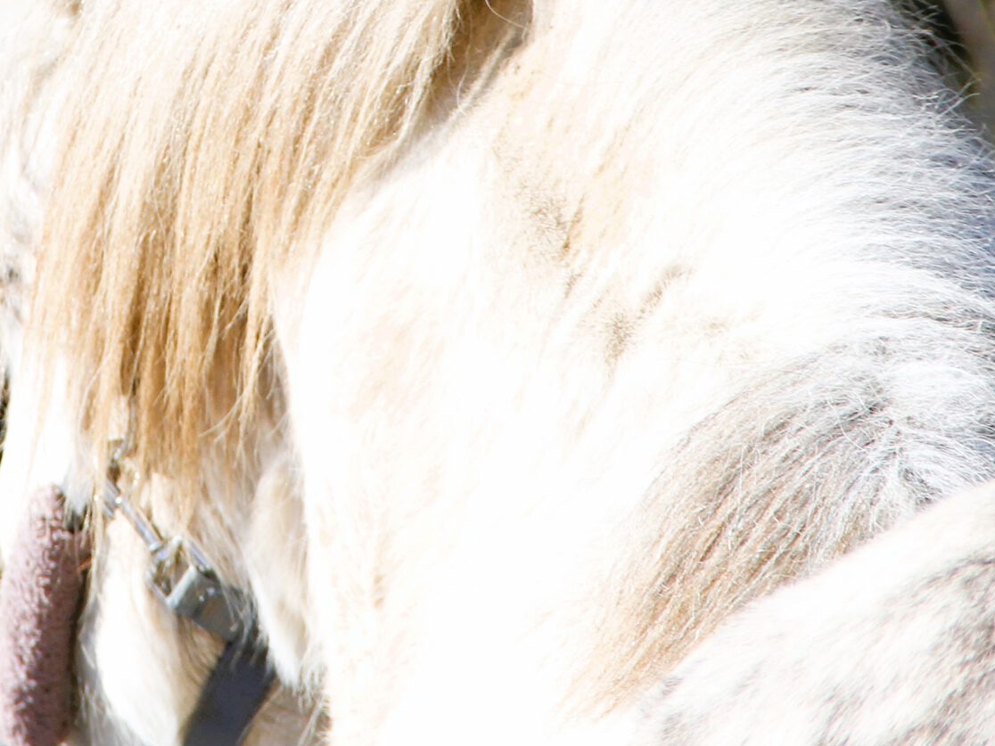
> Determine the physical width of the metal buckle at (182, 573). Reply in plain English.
About 3.2 cm.
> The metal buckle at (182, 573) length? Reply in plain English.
I make the metal buckle at (182, 573) about 10.5 cm.
